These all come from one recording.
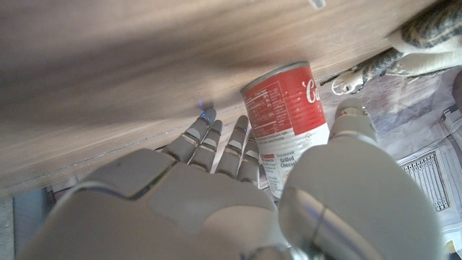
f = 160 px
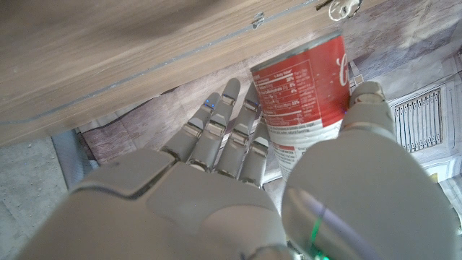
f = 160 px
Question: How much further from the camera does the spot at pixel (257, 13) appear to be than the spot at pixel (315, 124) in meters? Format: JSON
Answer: {"estimate_m": 0.12}

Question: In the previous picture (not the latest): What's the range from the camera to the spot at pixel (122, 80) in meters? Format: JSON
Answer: {"estimate_m": 0.07}

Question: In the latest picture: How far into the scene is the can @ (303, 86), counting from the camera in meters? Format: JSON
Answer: {"estimate_m": 0.09}

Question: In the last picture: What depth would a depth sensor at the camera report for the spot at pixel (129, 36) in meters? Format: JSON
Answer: {"estimate_m": 0.16}

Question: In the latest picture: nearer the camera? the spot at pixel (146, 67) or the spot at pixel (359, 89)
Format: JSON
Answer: {"estimate": "spot at pixel (359, 89)"}

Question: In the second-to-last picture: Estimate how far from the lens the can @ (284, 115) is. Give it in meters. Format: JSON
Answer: {"estimate_m": 0.13}

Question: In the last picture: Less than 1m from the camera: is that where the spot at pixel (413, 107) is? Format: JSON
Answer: {"estimate": true}

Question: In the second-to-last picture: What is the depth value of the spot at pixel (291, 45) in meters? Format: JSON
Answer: {"estimate_m": 0.09}

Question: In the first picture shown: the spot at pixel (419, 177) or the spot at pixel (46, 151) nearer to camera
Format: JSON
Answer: {"estimate": "spot at pixel (46, 151)"}

